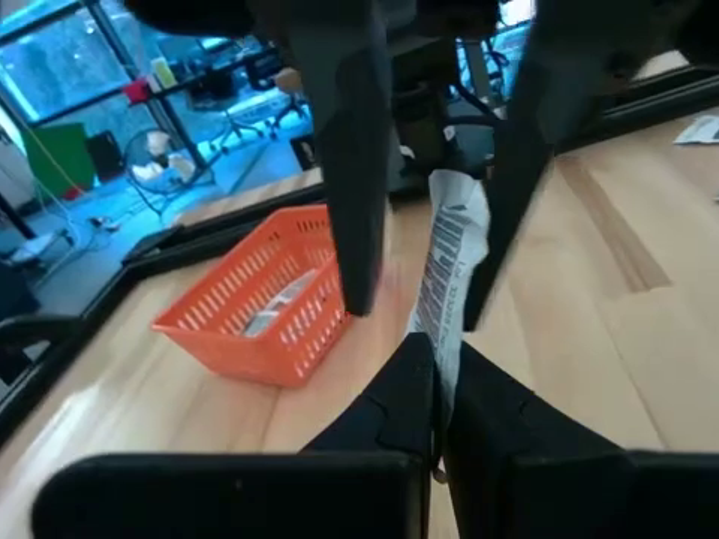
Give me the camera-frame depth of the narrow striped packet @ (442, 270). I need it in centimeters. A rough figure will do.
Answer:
10
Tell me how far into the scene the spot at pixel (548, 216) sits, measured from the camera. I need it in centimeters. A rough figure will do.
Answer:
37
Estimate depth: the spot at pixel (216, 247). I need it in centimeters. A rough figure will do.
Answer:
56
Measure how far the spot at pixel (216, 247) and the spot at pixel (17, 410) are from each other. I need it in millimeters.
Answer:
236
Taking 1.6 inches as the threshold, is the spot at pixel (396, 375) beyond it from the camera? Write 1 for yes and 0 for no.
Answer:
1
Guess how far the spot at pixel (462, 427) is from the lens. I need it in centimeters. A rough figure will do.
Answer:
8
